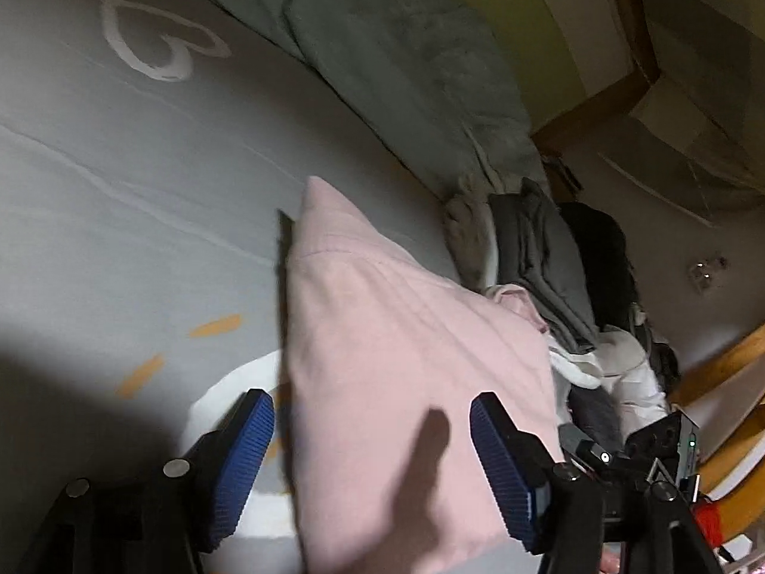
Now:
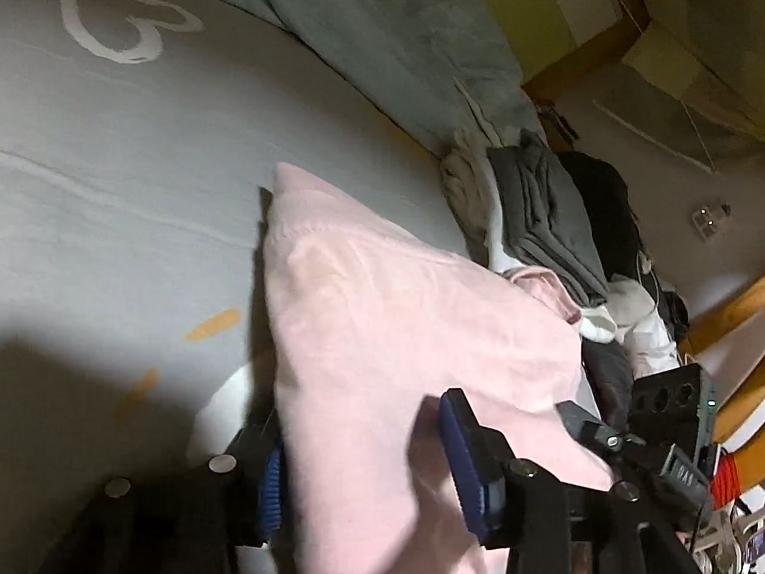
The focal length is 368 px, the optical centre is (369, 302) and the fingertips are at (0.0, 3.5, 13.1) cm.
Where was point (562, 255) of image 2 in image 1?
[552, 300]
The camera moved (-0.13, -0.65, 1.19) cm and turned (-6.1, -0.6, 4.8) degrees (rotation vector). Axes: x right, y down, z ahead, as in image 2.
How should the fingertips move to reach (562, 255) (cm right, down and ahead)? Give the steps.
In image 1: (552, 300)
Lens distortion: too large to triangulate
Depth: about 30.2 cm
Right of the camera: about 17.7 cm
Down from the camera: about -4.3 cm
From the fingertips = (right, down, depth) - fingertips = (17.7, -4.3, 30.2) - (0.0, 3.5, 13.1) = (17.7, -7.8, 17.1) cm
Between the fingers? no
